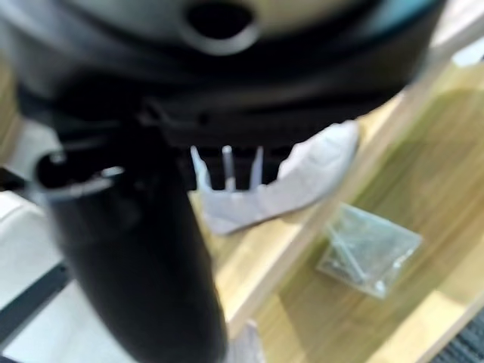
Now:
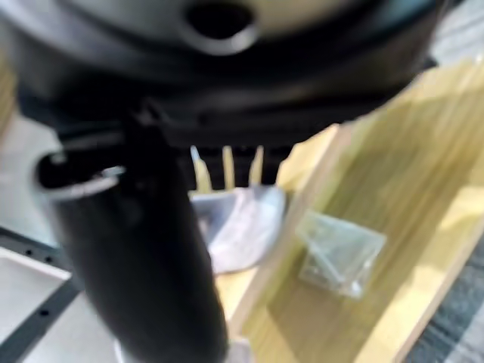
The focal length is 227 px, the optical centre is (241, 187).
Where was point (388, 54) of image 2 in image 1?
on the gripper
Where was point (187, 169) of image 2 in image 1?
on the gripper
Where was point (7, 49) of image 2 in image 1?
on the gripper
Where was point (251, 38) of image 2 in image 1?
on the gripper
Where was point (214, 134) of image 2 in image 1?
on the gripper
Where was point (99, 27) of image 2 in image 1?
on the gripper
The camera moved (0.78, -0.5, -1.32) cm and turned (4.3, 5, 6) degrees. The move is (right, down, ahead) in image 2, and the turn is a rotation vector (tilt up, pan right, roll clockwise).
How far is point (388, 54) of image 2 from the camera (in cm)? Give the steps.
Same point in image 1: it moves with the camera, so can't triangulate
Depth by eye ≈ 4.6 cm
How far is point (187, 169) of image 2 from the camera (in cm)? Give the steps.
Same point in image 1: it moves with the camera, so can't triangulate
Depth by eye ≈ 12.0 cm
